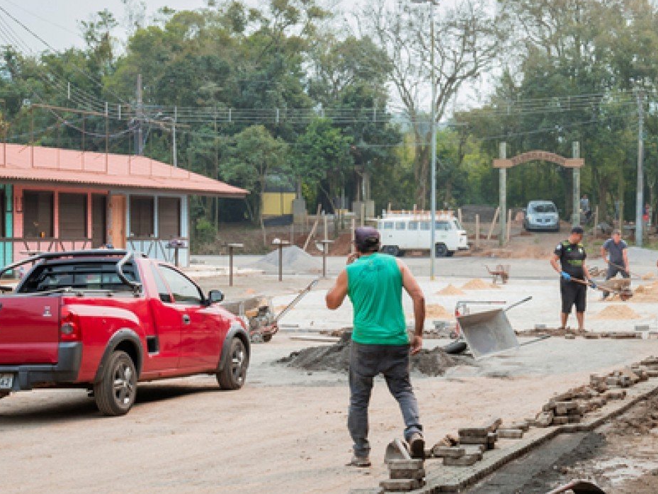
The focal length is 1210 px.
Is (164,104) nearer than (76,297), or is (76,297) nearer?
(76,297)

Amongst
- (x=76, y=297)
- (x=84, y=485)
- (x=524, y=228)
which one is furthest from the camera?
(x=524, y=228)

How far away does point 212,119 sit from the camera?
72.5m

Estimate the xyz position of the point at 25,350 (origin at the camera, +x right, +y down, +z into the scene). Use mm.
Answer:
(-2888, 994, 12051)

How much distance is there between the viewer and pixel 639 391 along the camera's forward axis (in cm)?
1361

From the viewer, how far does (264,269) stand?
54.3 metres

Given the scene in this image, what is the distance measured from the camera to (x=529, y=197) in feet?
258

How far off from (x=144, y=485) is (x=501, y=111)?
68.5 m

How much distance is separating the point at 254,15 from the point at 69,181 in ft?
139

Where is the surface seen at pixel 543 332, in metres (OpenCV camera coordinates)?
(3.92, 1.56, 21.84)

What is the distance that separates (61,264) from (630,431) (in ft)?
21.8

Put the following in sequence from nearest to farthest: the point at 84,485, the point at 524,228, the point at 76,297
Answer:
the point at 84,485 < the point at 76,297 < the point at 524,228

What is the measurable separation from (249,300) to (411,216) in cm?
3934

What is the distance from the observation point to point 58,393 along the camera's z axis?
15.0 metres

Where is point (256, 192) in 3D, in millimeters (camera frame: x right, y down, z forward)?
(-4058, -3086, 69304)

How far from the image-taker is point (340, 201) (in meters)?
74.3

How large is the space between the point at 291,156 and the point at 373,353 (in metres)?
60.6

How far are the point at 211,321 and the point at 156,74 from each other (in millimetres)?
63336

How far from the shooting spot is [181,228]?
4975 centimetres

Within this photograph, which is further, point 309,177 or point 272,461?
point 309,177

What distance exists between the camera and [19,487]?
9.07 meters

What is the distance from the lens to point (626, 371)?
15091 mm

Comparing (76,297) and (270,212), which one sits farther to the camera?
(270,212)
